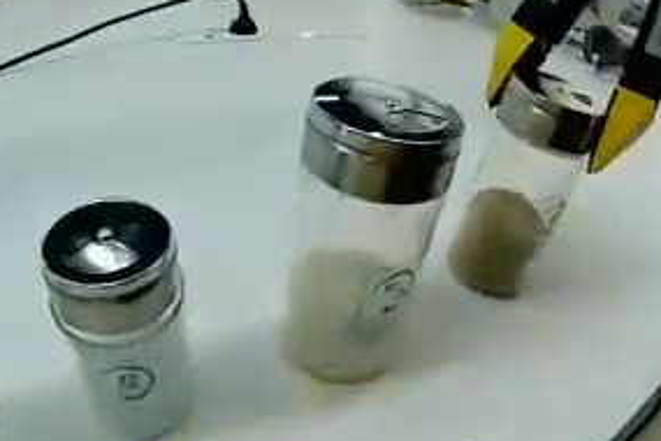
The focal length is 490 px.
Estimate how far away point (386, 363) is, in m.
0.224
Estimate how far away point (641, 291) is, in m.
0.303
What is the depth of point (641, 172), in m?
0.473
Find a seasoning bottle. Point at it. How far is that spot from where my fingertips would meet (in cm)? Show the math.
Where the fingertips would meet: at (317, 432), depth ≈ 12.4 cm
Seasoning bottle: at (381, 145), depth ≈ 14.2 cm
Forward = object depth - fingertip depth = 14.2 - 12.4 = 1.8 cm
Right of the fingertips ≈ 1.9 cm
Down from the fingertips ≈ -8.0 cm
Straight-line distance = √(forward² + right² + down²) = √(1.8² + 1.9² + (-8.0)²) = 8.4 cm
